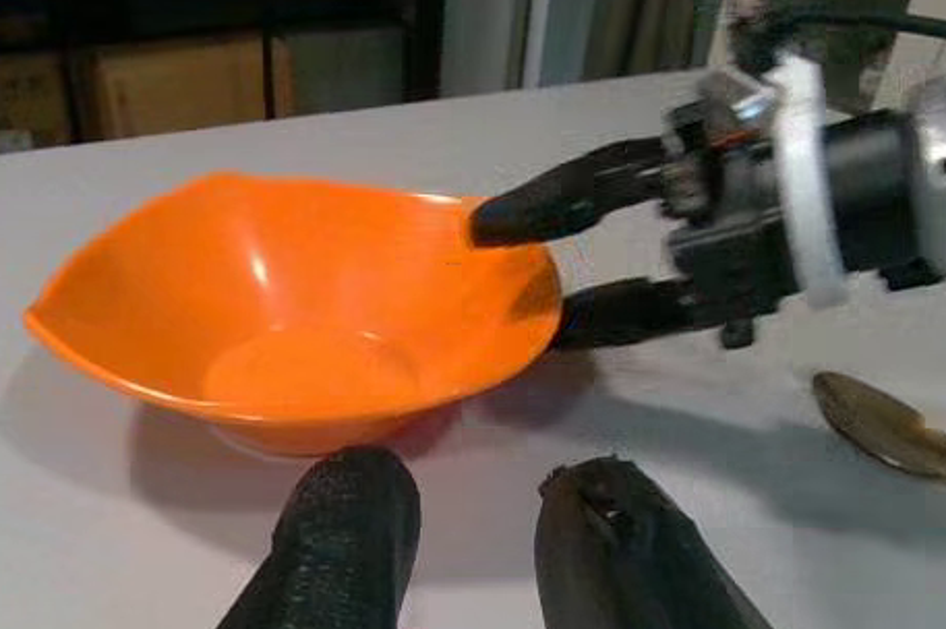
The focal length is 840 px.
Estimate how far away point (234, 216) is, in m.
0.365
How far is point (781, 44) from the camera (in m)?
0.259
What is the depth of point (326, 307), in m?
0.372
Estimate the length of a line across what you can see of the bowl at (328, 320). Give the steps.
Physical span ≈ 17.2 cm
Edge pixels: (48, 285), (543, 347)
Span in pixels = sqrt((543 - 48)^2 + (347 - 285)^2) = 499 px
